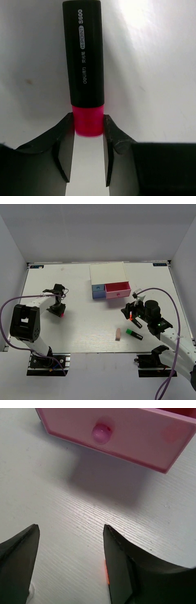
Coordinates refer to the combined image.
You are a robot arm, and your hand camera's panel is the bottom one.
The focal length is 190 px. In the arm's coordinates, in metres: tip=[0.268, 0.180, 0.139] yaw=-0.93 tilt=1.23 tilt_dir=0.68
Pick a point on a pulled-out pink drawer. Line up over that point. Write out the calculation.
Pulled-out pink drawer: pixel (127, 433)
Going straight down, the gripper lands at: (85, 549)
Error right in the picture ≈ 0.051 m
Error up in the picture ≈ 0.088 m
Picture right, in the arm's axes = (cos(yaw), sin(yaw)) = (cos(-0.93), sin(-0.93)) = (0.598, -0.802)
Picture up, in the arm's axes = (-sin(yaw), cos(yaw)) = (0.802, 0.598)
Move = error right * picture right + error up * picture up = 0.051 * (0.598, -0.802) + 0.088 * (0.802, 0.598) = (0.101, 0.012) m
Goal = tip + move = (0.268, 0.180) + (0.101, 0.012) = (0.369, 0.192) m
Length of the move = sqrt(0.101^2 + 0.012^2) = 0.102 m
Already lined up (within 0.02 m)? 0.102 >= 0.02, so no
